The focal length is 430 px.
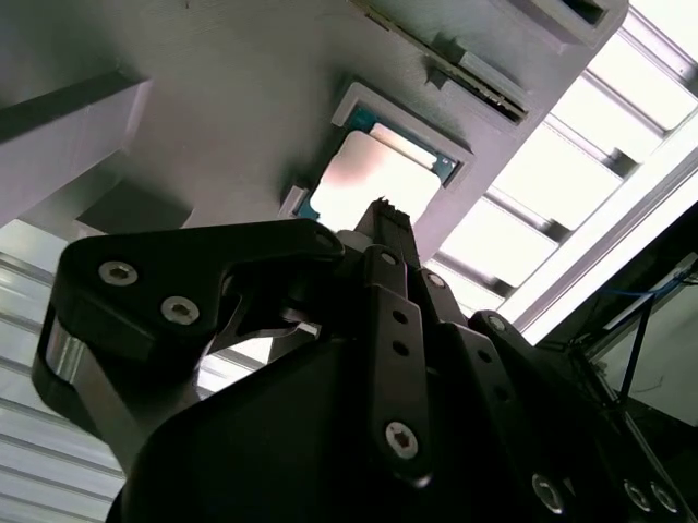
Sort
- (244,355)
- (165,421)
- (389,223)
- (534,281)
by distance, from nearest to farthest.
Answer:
(165,421), (389,223), (534,281), (244,355)

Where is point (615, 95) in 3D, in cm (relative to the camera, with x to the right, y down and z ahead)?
(10.8, -6.6, 17.1)

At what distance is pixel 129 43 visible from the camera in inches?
6.21

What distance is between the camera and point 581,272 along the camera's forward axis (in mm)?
217

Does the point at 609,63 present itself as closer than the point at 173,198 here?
Yes

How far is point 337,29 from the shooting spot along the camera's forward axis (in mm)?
154

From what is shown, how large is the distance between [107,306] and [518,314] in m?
0.210

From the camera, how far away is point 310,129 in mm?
174

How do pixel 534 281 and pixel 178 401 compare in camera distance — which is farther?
pixel 534 281

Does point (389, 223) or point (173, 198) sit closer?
point (389, 223)

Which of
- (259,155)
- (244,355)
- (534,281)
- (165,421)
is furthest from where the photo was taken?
(244,355)

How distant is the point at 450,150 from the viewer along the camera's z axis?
6.54 inches

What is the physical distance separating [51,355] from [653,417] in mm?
1733

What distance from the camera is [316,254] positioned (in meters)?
0.109

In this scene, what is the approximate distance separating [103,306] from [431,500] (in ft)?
0.193

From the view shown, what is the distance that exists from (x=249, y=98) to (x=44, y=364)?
122 mm

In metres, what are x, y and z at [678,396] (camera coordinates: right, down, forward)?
(0.980, 0.403, 1.262)

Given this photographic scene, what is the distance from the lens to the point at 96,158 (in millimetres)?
157

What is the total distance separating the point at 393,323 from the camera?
0.302 ft

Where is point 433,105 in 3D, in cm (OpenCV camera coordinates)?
(3.3, -6.0, 16.8)

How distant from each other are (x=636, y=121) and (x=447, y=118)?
0.264 ft

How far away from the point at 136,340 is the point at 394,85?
5.29 inches

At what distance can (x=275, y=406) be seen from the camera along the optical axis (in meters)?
0.069
